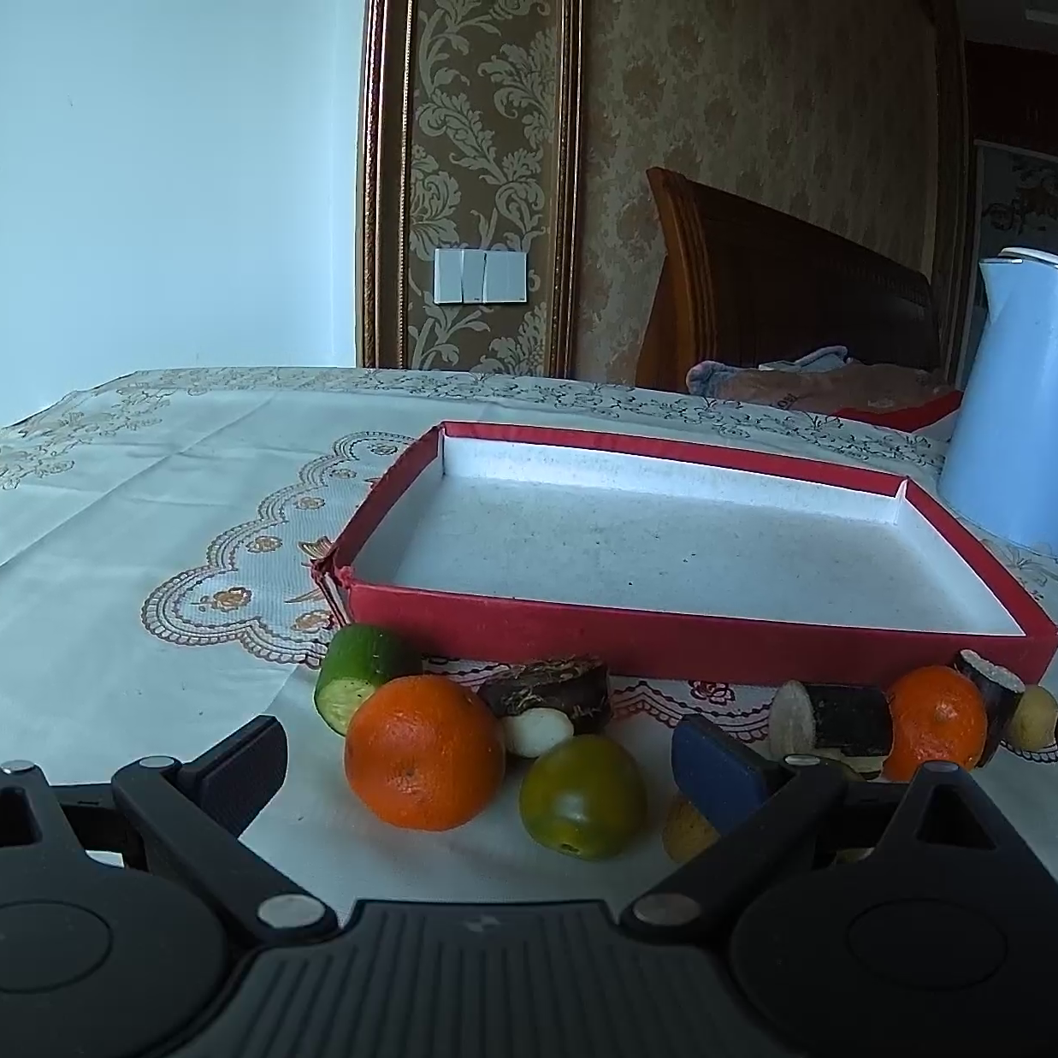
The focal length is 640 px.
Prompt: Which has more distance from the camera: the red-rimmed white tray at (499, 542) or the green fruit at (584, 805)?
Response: the red-rimmed white tray

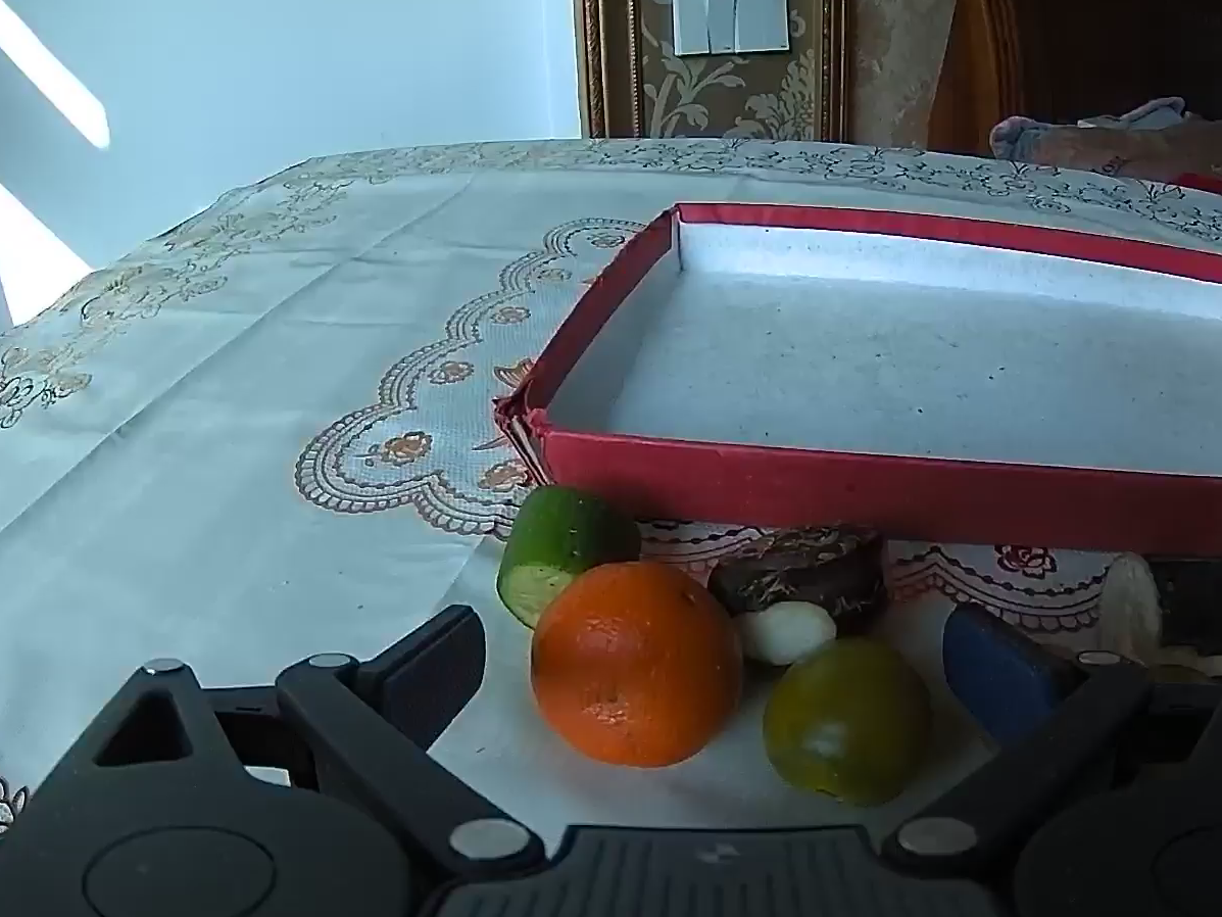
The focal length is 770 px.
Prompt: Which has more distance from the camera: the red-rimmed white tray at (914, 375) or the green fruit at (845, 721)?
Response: the red-rimmed white tray

